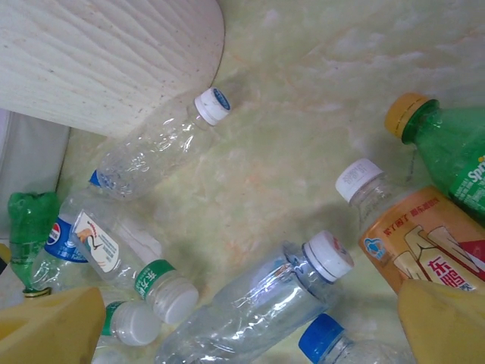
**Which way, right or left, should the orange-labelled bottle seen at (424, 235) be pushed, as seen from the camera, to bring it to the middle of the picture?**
left

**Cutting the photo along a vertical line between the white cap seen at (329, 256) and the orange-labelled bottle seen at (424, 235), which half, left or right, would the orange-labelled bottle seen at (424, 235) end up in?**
right

